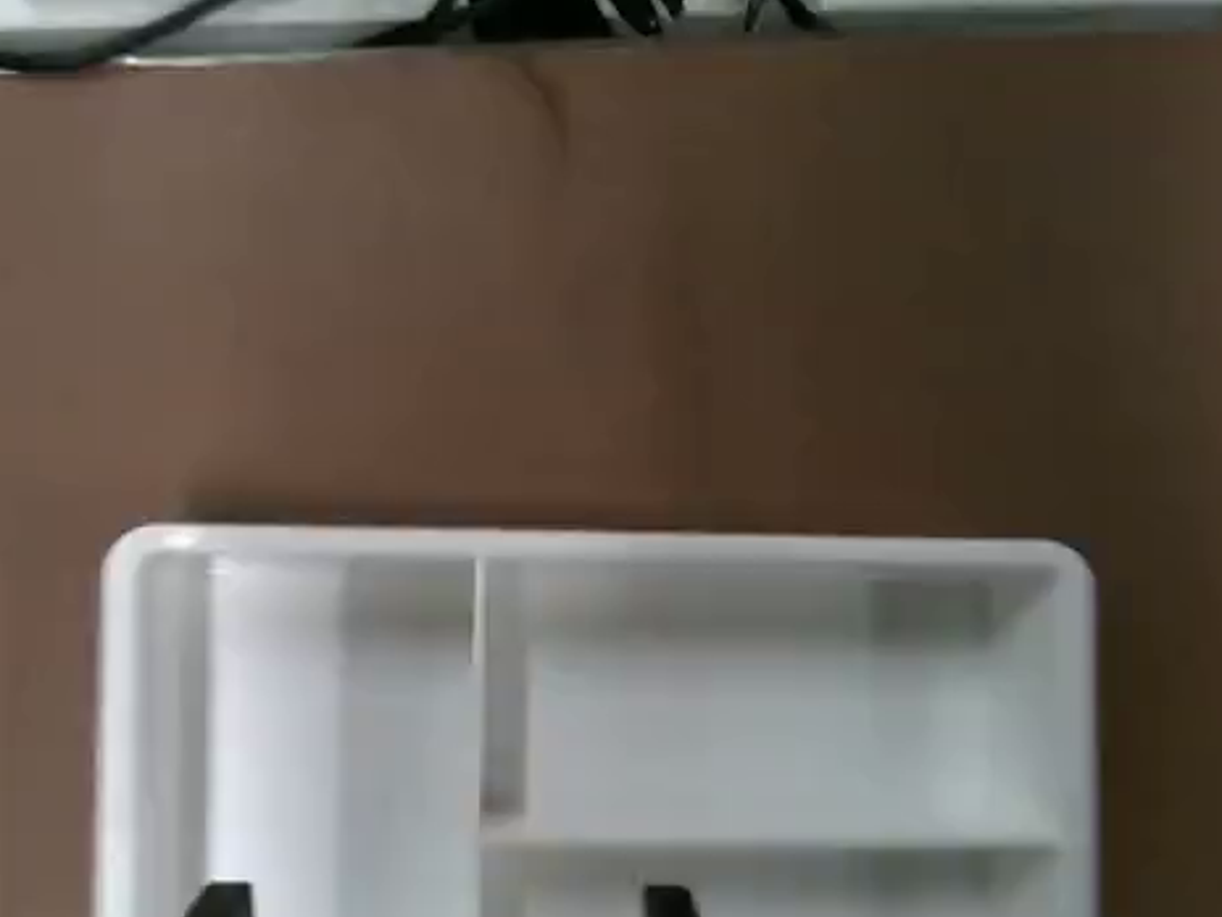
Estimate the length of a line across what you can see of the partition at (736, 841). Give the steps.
True size: about 23.6 cm
Edge pixels: (96, 841), (1096, 841)
Size in the image = 1096 - 96 = 1000 px
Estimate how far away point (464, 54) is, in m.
0.279
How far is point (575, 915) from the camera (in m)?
0.271
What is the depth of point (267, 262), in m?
0.275
